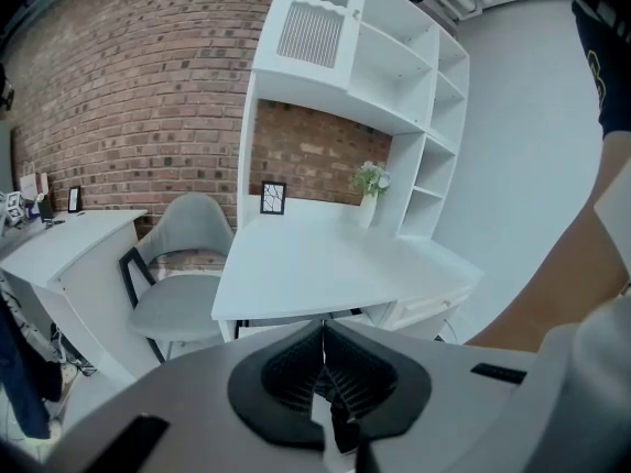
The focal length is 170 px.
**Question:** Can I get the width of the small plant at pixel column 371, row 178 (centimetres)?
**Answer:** My estimate is 14 centimetres.

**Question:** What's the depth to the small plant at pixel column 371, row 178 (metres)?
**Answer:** Its depth is about 0.66 metres.

